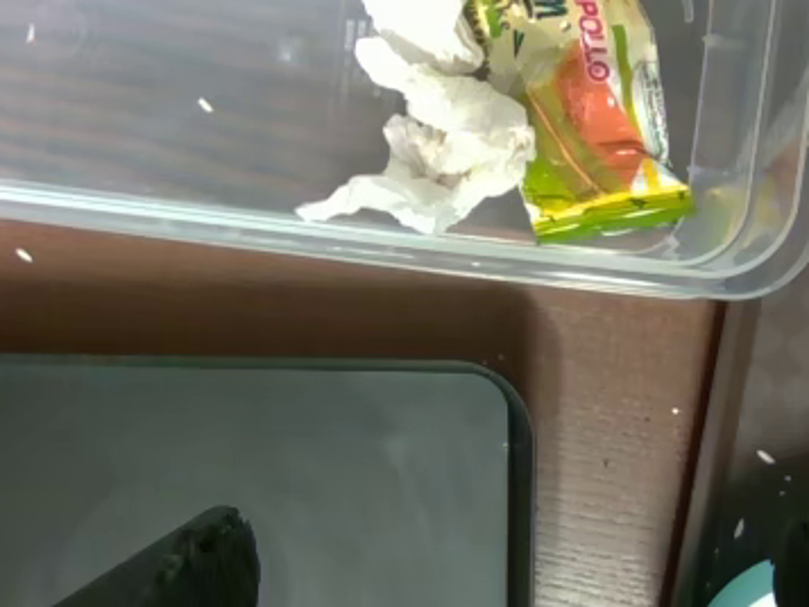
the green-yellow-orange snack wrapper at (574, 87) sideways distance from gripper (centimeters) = 2.1 to the right
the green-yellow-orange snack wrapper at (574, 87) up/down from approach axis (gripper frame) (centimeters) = 2.5 up
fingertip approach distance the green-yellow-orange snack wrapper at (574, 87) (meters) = 0.181
